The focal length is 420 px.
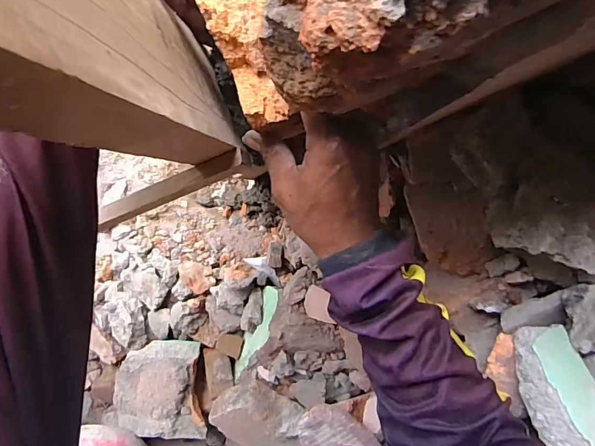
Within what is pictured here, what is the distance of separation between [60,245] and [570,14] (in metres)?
0.288

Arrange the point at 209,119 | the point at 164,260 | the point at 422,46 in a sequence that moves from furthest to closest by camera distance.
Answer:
the point at 164,260
the point at 209,119
the point at 422,46

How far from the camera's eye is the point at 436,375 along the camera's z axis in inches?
11.90

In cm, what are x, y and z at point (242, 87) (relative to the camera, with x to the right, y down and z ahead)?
(-4.1, -9.9, 30.6)

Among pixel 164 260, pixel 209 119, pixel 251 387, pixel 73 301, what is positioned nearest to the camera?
pixel 73 301

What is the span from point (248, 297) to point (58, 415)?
472 millimetres

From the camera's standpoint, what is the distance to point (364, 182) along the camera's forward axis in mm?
295

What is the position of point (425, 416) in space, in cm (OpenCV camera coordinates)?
(9.2, 14.0, 30.8)

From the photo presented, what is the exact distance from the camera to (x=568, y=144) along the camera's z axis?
412 millimetres

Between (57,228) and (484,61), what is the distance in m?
0.258

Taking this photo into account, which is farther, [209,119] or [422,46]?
[209,119]

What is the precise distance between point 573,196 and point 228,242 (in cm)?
51.9

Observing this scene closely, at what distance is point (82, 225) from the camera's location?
267mm

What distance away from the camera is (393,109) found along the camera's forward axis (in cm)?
36.9

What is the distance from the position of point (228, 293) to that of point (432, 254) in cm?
36.5

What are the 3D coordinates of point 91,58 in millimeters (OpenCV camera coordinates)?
(-73, -58, 145)

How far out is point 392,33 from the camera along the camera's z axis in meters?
0.176

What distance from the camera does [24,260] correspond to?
0.224 meters

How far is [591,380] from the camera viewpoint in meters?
0.378

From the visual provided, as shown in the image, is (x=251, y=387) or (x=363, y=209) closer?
(x=363, y=209)

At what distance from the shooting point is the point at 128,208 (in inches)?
14.90

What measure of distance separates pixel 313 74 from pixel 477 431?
0.268m

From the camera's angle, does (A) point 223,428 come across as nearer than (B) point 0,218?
No
